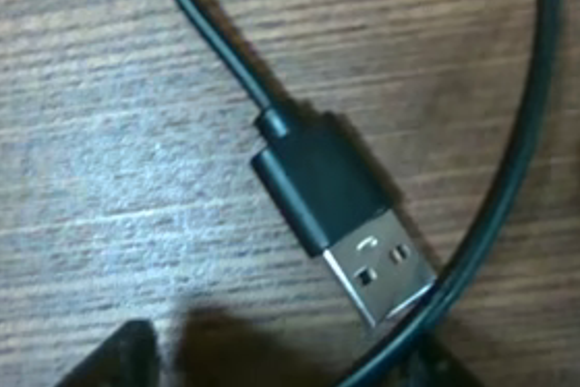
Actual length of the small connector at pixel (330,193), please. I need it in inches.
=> About 1.4in.
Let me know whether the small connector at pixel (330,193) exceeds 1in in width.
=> No.
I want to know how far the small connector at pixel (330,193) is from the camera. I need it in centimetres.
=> About 9.7cm.
